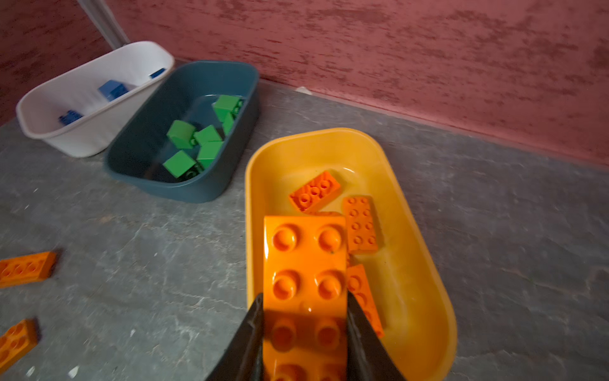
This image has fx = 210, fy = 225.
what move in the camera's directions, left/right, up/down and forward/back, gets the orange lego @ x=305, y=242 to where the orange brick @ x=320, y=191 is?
Right by 2.4 centimetres, then up by 1.2 centimetres, then forward by 20.5 centimetres
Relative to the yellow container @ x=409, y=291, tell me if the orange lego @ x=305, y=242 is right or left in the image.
Left
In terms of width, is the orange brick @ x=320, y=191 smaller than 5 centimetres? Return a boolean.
True
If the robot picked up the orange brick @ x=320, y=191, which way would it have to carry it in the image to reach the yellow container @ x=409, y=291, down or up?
Down
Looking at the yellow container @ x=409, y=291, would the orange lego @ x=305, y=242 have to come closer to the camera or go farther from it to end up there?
Farther
